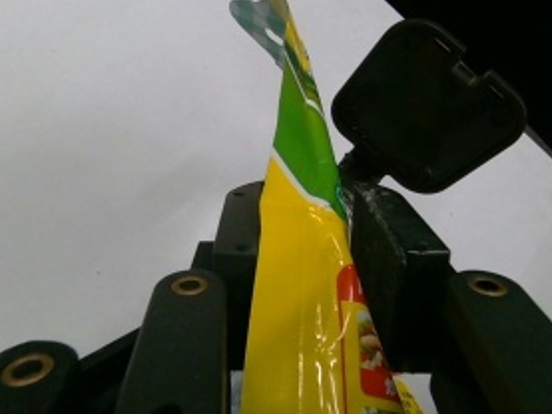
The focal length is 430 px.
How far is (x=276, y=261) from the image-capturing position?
0.087 meters

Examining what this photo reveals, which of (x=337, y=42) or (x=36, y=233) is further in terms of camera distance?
(x=337, y=42)

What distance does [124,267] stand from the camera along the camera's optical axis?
10.05 inches

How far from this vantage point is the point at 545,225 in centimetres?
38.8

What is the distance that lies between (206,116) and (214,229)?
87 mm

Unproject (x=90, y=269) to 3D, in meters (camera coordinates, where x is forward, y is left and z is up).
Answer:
(0.249, 0.108, -0.037)

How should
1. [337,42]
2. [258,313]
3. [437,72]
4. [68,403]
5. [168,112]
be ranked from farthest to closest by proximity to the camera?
[337,42]
[168,112]
[437,72]
[258,313]
[68,403]

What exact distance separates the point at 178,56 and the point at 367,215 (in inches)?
10.79

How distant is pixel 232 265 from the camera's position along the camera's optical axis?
83mm

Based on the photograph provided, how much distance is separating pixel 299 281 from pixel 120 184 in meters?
0.218

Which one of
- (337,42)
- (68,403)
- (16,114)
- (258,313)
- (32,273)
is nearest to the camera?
(68,403)

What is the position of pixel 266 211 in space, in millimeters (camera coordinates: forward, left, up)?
(96, 2, -1)

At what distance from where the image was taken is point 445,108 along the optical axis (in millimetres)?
194

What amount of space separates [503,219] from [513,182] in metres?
0.045

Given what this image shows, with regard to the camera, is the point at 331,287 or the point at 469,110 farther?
the point at 469,110

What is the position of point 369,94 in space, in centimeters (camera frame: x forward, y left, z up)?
(20.9, -4.5, 5.4)

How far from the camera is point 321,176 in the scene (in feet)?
0.359

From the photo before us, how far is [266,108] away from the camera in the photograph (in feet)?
1.102

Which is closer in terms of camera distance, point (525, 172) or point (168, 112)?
point (168, 112)

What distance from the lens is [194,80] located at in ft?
1.058

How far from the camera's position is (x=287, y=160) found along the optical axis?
11.3 cm

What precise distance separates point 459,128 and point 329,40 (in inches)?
8.86
